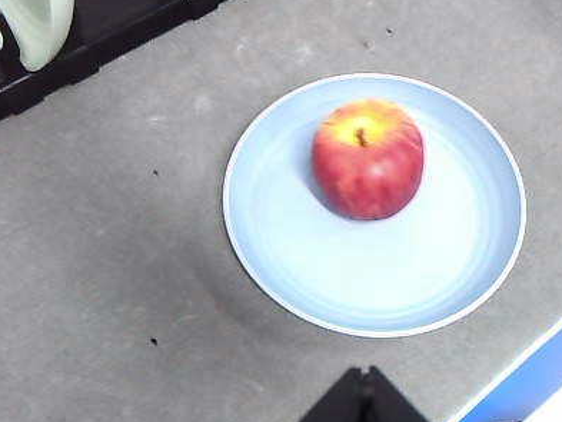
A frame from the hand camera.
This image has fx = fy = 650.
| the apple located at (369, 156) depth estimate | 41.0 cm |
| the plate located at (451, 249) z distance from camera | 42.2 cm |
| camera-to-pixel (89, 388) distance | 39.5 cm |
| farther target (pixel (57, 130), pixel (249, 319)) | pixel (57, 130) |
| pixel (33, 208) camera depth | 45.5 cm |
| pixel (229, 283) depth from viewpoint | 42.3 cm |
